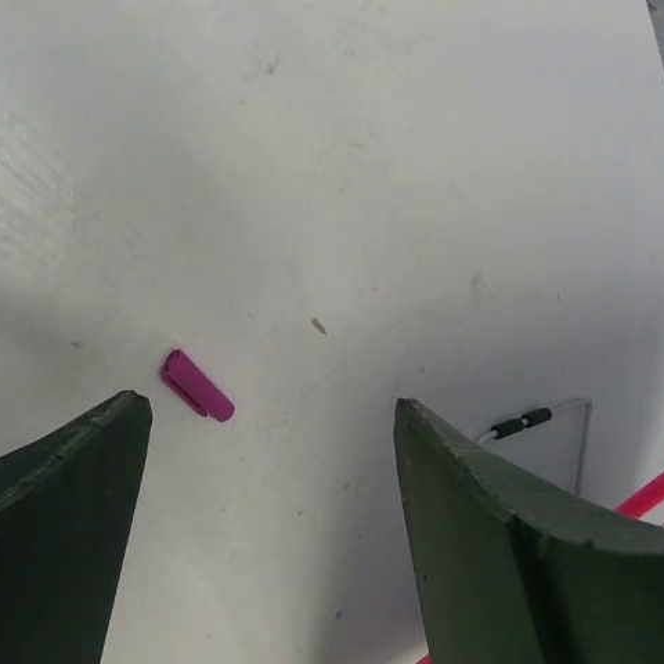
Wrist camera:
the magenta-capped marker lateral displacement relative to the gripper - 4.1 cm left
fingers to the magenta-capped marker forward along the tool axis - 7.0 cm
